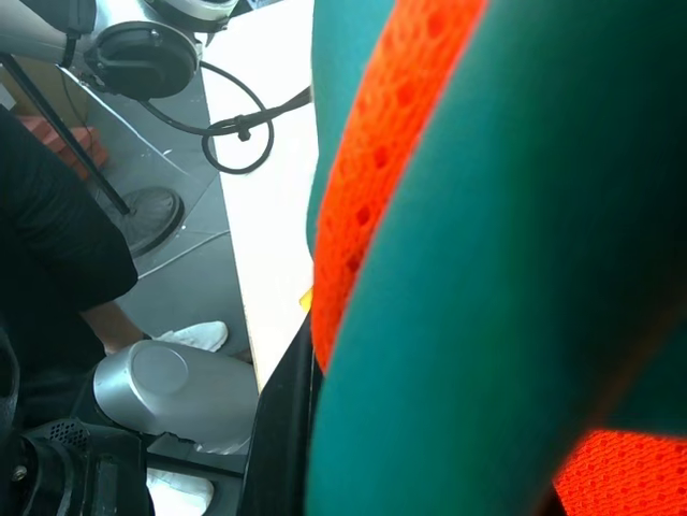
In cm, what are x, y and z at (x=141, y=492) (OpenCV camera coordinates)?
(-14.5, 17.3, 30.7)

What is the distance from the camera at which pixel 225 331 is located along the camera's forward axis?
1.00 meters

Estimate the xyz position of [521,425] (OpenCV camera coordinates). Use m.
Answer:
(0.024, 0.022, 0.056)

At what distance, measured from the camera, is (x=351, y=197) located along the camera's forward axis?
0.06m

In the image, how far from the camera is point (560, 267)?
0.175 feet

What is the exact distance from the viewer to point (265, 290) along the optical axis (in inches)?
13.37

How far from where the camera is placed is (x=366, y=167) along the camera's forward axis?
62mm

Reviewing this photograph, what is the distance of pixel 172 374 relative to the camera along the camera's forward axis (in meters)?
0.38

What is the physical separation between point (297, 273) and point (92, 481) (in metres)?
0.20

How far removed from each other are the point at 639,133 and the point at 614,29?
0.039ft

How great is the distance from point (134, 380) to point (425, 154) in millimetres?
377

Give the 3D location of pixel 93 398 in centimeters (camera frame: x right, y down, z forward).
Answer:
(-21.0, 12.1, 36.0)

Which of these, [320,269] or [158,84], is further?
[158,84]

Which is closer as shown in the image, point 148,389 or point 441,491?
point 441,491

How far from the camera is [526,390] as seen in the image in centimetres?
5.6

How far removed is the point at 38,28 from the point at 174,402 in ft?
0.97

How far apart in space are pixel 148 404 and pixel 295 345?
1.121 feet

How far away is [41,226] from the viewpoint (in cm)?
66.0

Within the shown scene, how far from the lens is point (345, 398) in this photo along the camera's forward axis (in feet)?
0.20

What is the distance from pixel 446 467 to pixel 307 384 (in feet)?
0.08

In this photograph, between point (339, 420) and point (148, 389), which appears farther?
point (148, 389)
